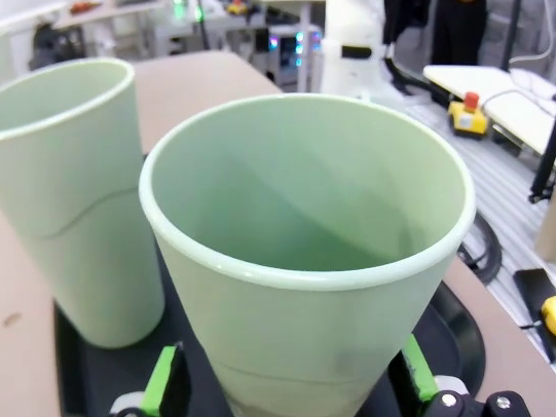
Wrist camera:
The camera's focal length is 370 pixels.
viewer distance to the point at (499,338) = 9.3 inches.
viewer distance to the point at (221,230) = 4.9 inches.
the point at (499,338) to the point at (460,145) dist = 26.2 inches.
